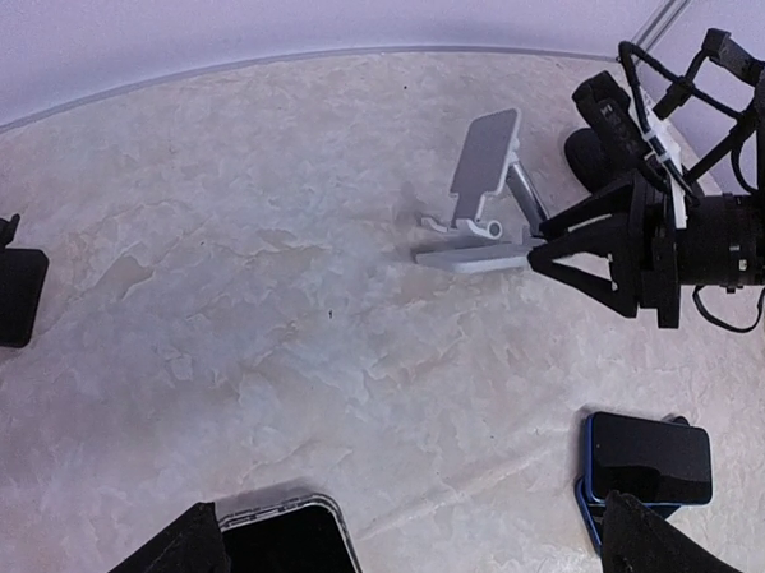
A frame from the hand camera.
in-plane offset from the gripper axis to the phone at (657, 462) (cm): right 19.9; down 16.0
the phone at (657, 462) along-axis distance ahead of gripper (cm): 15.9
